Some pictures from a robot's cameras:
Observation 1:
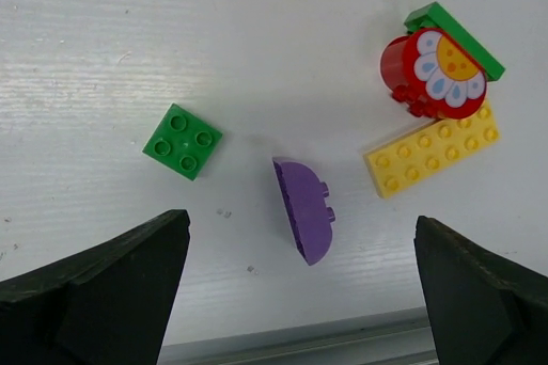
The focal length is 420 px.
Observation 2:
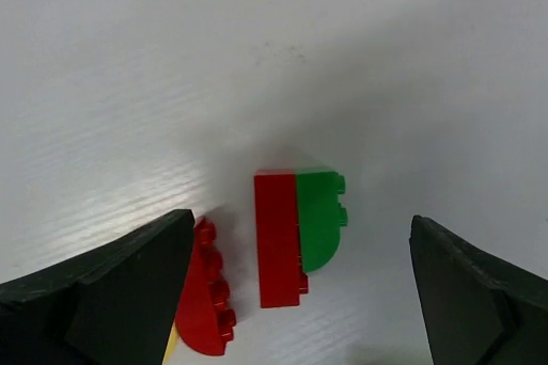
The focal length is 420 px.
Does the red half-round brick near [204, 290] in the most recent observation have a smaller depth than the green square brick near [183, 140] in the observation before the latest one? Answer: yes
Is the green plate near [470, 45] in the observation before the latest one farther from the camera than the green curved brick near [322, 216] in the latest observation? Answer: yes
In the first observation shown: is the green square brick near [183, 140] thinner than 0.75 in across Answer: no
